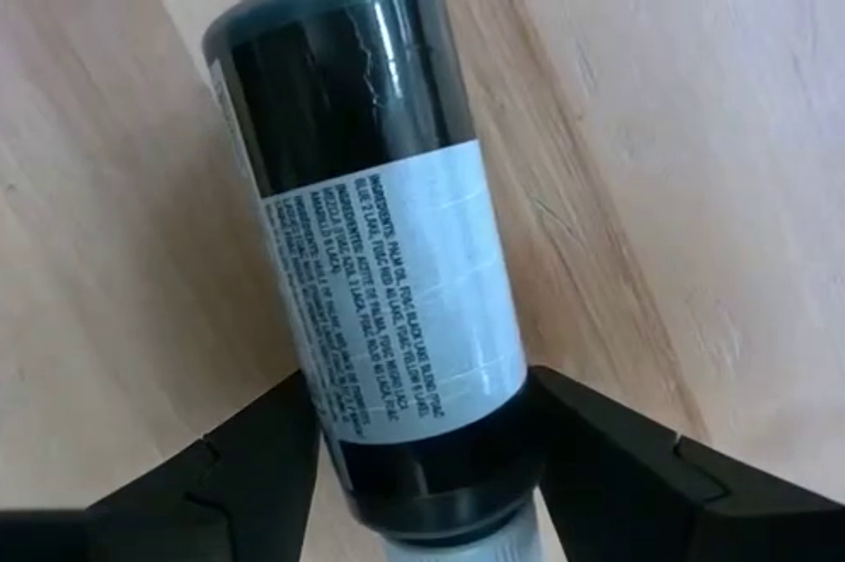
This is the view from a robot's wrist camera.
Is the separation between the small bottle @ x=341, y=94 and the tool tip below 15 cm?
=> Yes.
